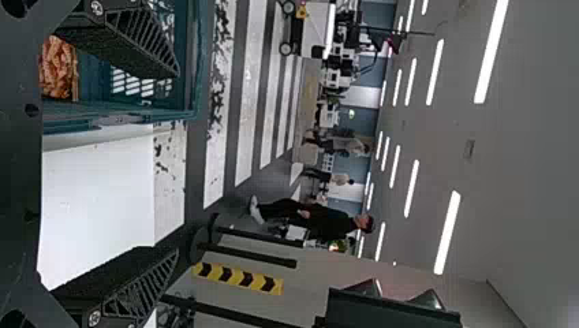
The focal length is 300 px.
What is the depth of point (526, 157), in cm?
257.3
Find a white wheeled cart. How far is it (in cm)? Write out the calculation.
Pixel: (310, 15)
Edge pixels: (290, 30), (333, 30)
Size in the image = 333 - 290 = 43 px
True size ≈ 62.7 cm
Distance from the camera = focal length × true size / size in the image = 300 × 62.7 / 43 = 437.4 cm
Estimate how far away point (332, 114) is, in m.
9.408
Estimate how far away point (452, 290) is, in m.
2.684
